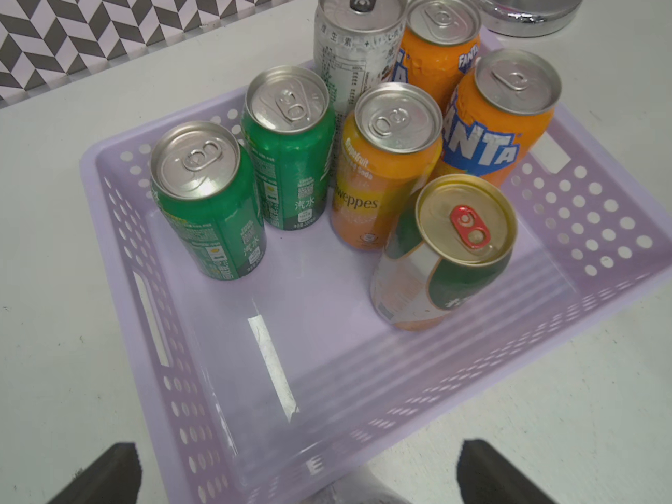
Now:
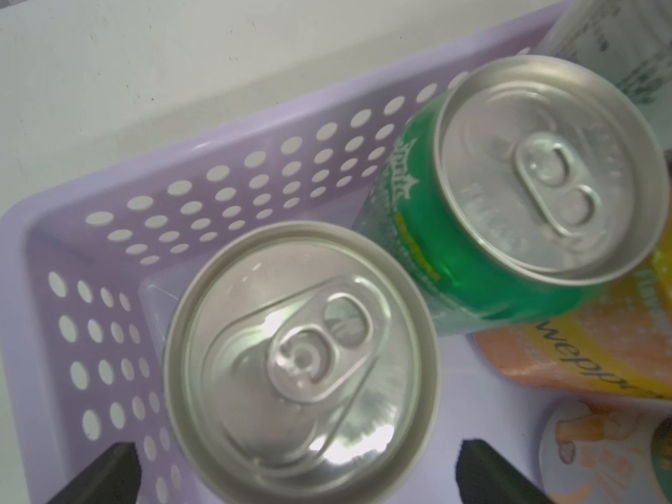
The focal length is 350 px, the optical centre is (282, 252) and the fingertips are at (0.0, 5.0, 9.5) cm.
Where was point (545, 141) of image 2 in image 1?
[287, 93]
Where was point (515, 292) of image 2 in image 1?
[278, 140]
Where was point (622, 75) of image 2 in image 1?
[321, 70]
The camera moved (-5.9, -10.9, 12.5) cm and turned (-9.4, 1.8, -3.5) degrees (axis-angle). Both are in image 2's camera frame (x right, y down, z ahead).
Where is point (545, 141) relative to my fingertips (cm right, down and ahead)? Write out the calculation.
Same point in image 1: (287, 93)
Lens distortion: small
Without the rotation = (287, 93) rotated by (9.4, -1.8, 3.5) degrees = (288, 18)
Disparity in x = 288 − 545 = -257 px
Pixels from centre = 288 − 282 = 6 px
Depth = (focal length × move right − pixels from centre × move ahead) / disparity = (350 × (-5.9) − 6 × 12.5) / (-257) = (-2065 − 75) / (-257) = -2140 / (-257) = 8.3 cm
Right of the camera = (x − centre x) × depth / focal length = (545 − 282) × 8.3 / 350 = 6.2 cm
Down from the camera = (y − centre y) × depth / focal length = (141 − 252) × 8.3 / 350 = -2.6 cm
Offset = (right, down, depth) − fingertips = (6.2, -2.6, 8.3) − (0.0, 5.0, 9.5) = (6.2, -7.6, -1.2) cm
Is that point where the fingertips would close? no
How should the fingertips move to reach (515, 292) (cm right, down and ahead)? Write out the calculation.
Same point in image 1: (278, 140)
Lens distortion: small
Without the rotation = (278, 140) rotated by (9.4, -1.8, 3.5) degrees = (275, 72)
Disparity in x = 275 − 515 = -240 px
Pixels from centre = 275 − 282 = -7 px
Depth = (focal length × move right − pixels from centre × move ahead) / disparity = (350 × (-5.9) − (-7) × 12.5) / (-240) = (-2065 − (-87.5)) / (-240) = -1977.5 / (-240) = 8.2 cm
Right of the camera = (x − centre x) × depth / focal length = (515 − 282) × 8.2 / 350 = 5.5 cm
Down from the camera = (y − centre y) × depth / focal length = (292 − 252) × 8.2 / 350 = 0.9 cm
Offset = (right, down, depth) − fingertips = (5.5, 0.9, 8.2) − (0.0, 5.0, 9.5) = (5.5, -4.1, -1.3) cm
Is that point where the fingertips would close? no
